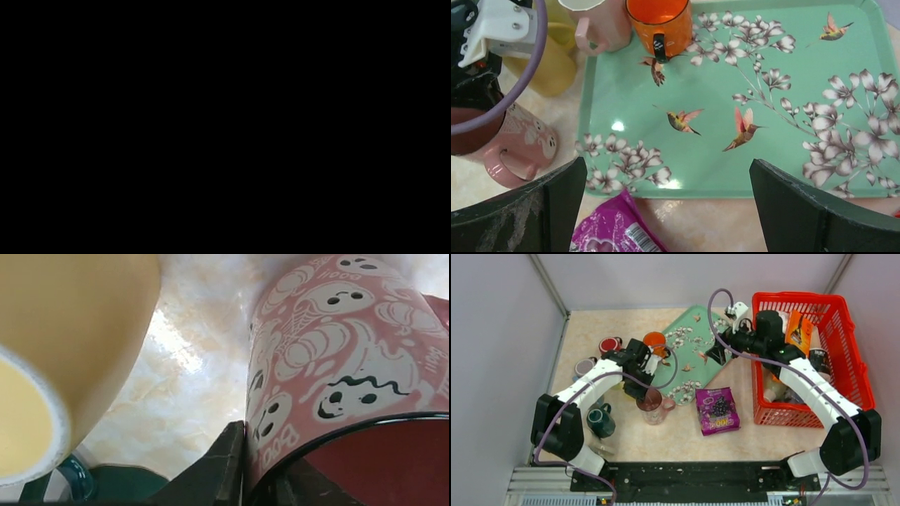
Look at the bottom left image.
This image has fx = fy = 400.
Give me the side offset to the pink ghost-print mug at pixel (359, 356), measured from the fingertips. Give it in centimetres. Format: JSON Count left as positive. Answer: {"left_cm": -2.9}
